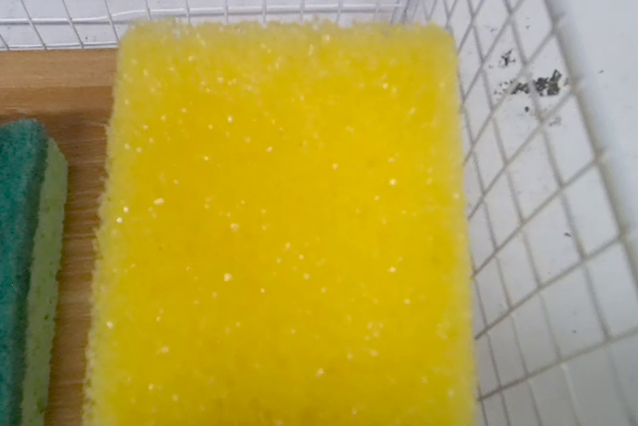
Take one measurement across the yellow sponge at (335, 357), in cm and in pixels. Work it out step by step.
Real size ~ 6.5 cm
Edges: (88, 357), (472, 357)
Size in the image = 472 - 88 = 384 px
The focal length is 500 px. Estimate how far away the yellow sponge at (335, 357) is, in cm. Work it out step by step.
Distance from the camera = focal length * real size / size in the image = 500 * 6.5 / 384 = 8.5 cm
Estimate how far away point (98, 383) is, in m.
0.083
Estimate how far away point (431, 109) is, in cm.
9.1
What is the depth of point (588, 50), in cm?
19.9
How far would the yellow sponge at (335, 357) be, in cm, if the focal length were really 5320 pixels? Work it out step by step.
Distance from the camera = focal length * real size / size in the image = 5320 * 6.5 / 384 = 90.1 cm
